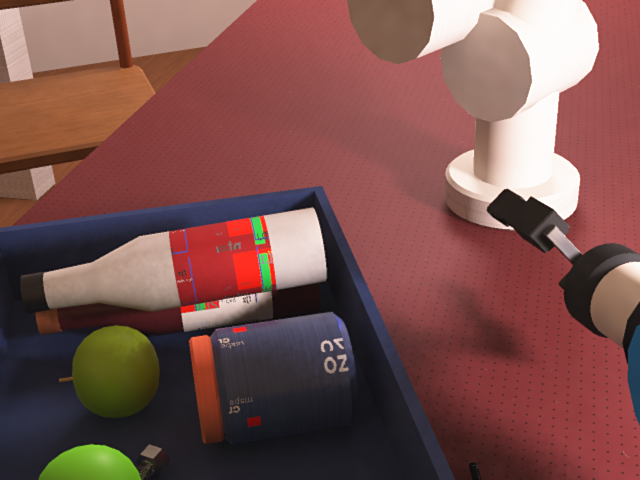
- When you look at this picture and think about how far things are from the camera, which would you say is nearer, the jar at pixel (274, 378) or pixel (428, 89)?
- the jar at pixel (274, 378)
- depth from camera for the bottle at pixel (190, 266)
Use inches.
- 27.6 inches
- Calculate the distance from pixel (428, 89) to the bottle at pixel (190, 266). Use inches.
- 25.7 inches
